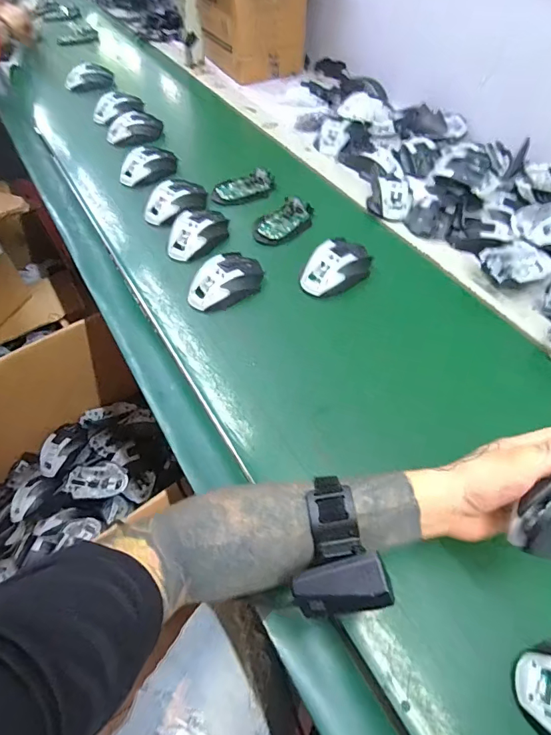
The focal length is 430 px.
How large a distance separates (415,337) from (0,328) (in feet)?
3.10

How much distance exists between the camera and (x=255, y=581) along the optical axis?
328mm

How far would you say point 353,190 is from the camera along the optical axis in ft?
2.54

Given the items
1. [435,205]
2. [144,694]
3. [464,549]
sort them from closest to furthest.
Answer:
1. [464,549]
2. [144,694]
3. [435,205]

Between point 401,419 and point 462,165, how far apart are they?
1.428ft

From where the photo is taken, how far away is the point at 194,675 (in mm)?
487

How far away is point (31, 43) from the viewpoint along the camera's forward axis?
119.3cm

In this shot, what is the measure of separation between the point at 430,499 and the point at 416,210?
1.705ft

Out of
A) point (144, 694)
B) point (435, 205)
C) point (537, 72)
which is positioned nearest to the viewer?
point (144, 694)

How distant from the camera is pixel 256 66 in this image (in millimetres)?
1010

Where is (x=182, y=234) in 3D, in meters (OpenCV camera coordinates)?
(-0.143, -0.205, 0.654)

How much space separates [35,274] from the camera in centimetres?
136.1

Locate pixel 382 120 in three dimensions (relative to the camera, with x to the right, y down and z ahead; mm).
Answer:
(208, -478, 824)

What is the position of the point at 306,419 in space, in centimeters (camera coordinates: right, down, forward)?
(5.7, 9.7, 78.8)

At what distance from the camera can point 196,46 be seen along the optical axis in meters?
1.06

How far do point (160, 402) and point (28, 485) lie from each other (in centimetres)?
53.1

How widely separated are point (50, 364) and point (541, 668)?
2.622 ft

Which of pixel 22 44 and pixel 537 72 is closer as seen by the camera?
pixel 537 72

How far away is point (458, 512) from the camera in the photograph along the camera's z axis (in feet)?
1.07

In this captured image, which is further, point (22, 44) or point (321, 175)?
point (22, 44)

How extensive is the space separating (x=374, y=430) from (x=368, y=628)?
44.2 cm

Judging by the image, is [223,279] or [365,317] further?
[365,317]

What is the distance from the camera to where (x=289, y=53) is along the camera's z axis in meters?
1.03
